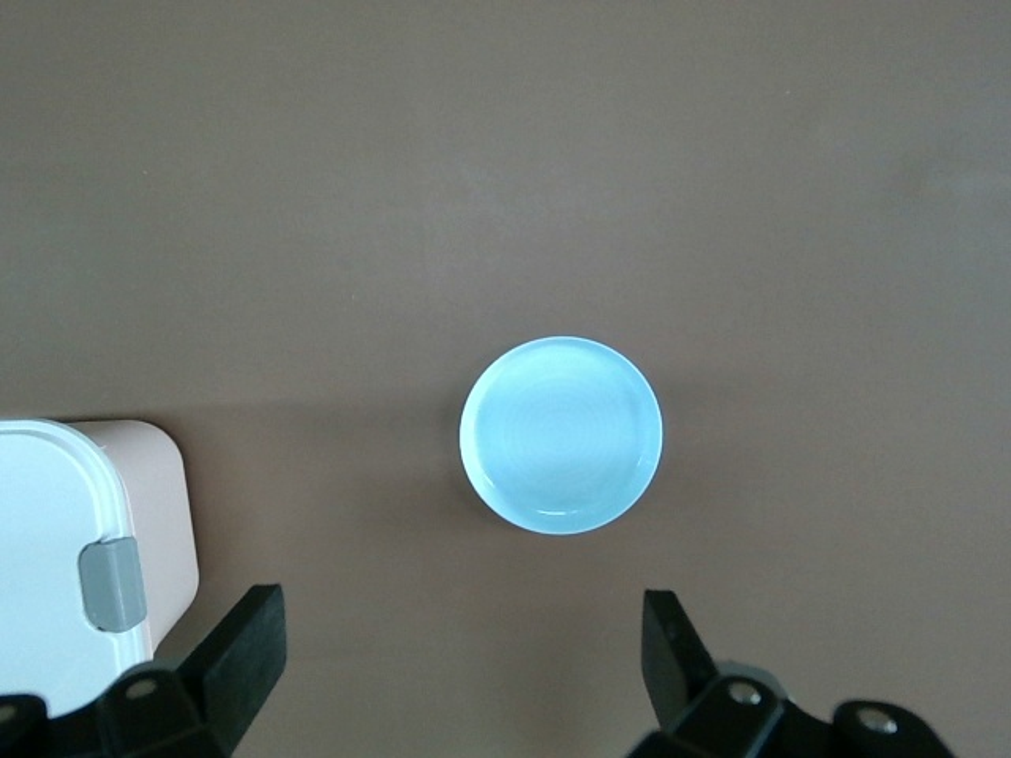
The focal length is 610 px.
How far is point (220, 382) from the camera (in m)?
0.565
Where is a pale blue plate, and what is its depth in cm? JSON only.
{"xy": [559, 425], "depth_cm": 57.2}
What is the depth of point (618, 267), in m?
0.555
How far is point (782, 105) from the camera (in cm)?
53.8
